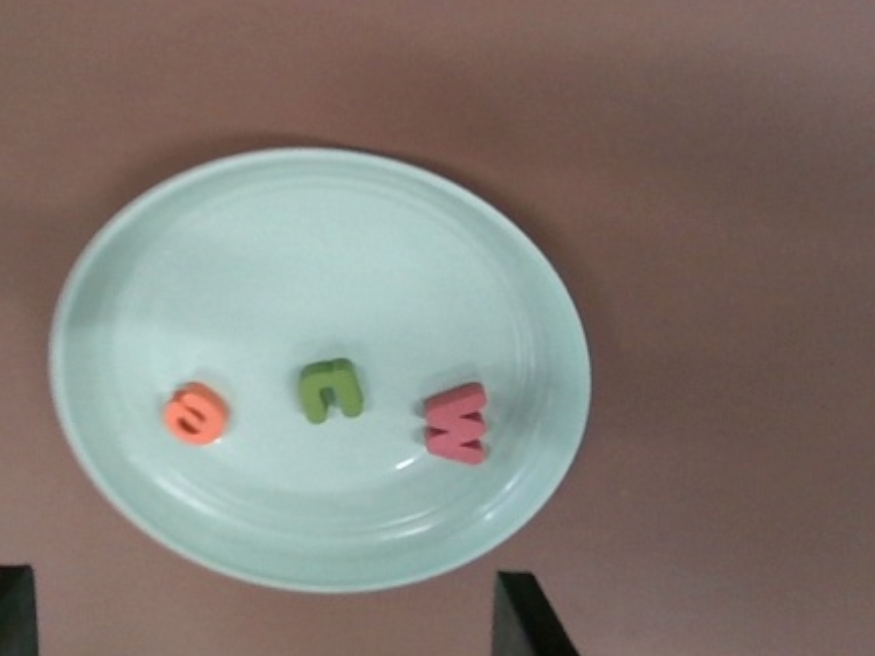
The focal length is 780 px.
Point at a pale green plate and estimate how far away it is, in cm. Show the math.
Location: (258, 266)
Edge pixels: (51, 370), (588, 370)
Span in pixels = 588 - 51 = 537 px
Physical span ~ 19.6 cm
Depth = focal length * physical span / span in pixels = 780 * 19.6 / 537 = 28.5 cm
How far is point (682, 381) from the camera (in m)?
0.30
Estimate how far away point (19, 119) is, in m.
0.27
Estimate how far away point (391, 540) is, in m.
0.34
